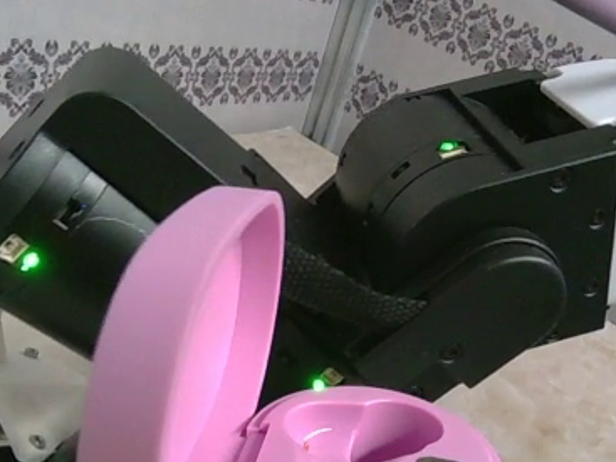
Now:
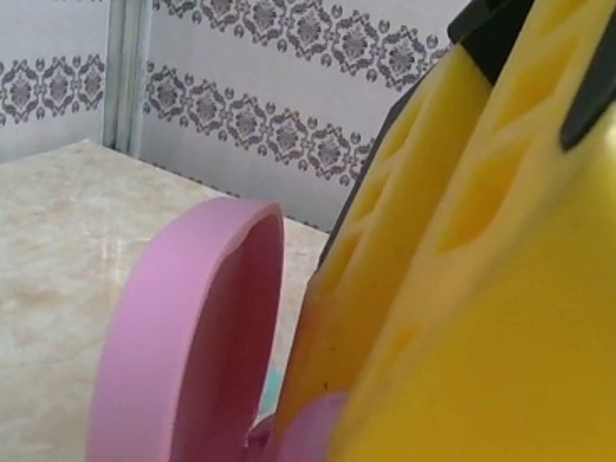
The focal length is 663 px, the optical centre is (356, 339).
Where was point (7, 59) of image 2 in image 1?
[242, 46]
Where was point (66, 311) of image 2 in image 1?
hidden
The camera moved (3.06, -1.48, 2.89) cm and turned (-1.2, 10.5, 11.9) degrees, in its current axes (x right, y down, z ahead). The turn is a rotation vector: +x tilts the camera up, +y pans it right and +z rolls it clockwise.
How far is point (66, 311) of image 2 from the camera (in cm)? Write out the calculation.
Match in image 1: hidden, so can't triangulate
Estimated depth ≈ 53.5 cm
